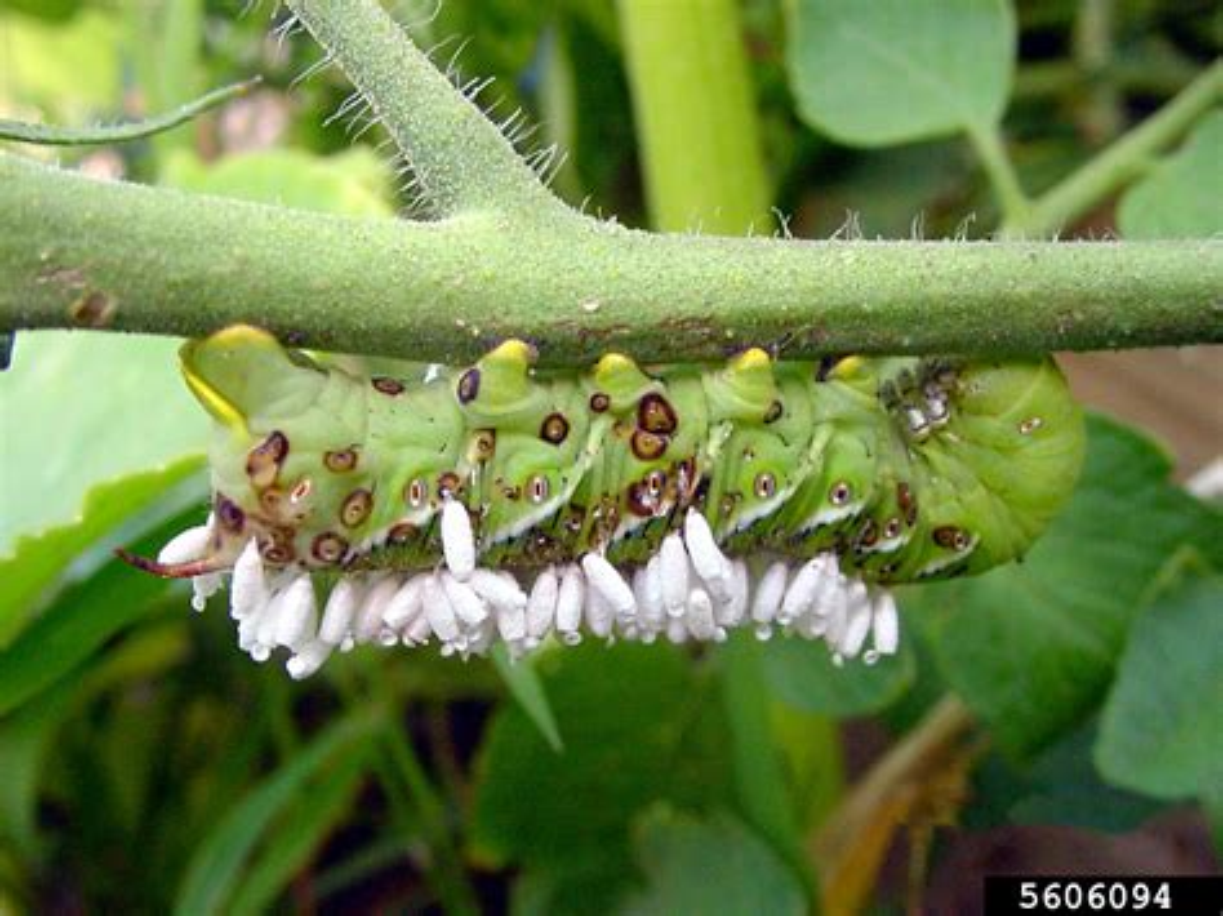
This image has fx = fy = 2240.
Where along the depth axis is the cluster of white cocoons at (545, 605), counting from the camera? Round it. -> The depth is 6 inches.
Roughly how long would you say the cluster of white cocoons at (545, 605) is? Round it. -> That's around 2 inches.
